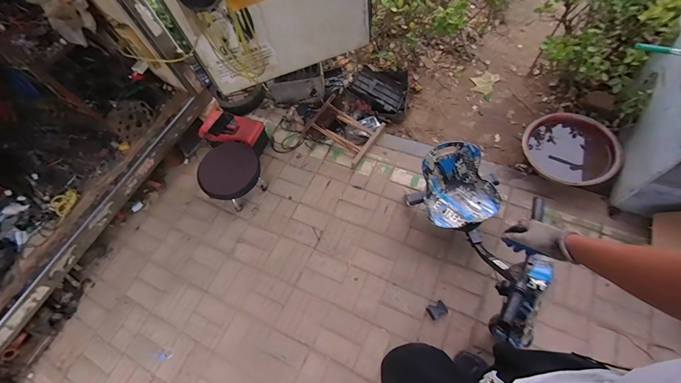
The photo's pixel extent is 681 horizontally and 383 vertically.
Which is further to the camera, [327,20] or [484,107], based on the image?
[484,107]

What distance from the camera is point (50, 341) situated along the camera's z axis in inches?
56.07

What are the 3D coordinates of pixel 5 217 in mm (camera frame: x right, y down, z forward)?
(-1489, 116, 1380)

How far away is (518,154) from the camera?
1.56 meters

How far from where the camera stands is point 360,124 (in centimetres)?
175.7

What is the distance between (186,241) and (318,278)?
715 millimetres

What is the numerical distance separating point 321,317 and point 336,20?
137.0 cm

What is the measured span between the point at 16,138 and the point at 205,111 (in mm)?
959

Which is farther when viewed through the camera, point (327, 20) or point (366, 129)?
point (366, 129)

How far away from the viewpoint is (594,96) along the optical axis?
5.088 ft

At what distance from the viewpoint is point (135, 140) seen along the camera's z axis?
5.062 ft

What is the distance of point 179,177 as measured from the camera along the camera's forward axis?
5.920 feet

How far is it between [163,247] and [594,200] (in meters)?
2.09

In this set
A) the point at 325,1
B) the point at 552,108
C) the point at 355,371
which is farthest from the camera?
the point at 552,108

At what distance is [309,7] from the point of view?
138.3 cm

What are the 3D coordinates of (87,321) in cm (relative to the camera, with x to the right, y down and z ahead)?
(-119.6, 61.7, 146.8)

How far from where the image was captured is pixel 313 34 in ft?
4.97

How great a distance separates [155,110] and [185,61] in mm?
291

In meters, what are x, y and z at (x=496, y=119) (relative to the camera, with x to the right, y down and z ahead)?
(0.847, -0.393, 1.686)

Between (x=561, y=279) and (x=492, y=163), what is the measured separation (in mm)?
599

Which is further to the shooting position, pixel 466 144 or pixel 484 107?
pixel 484 107

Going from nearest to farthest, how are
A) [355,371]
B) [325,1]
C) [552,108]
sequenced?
[355,371] → [325,1] → [552,108]

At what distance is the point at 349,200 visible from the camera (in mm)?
1588
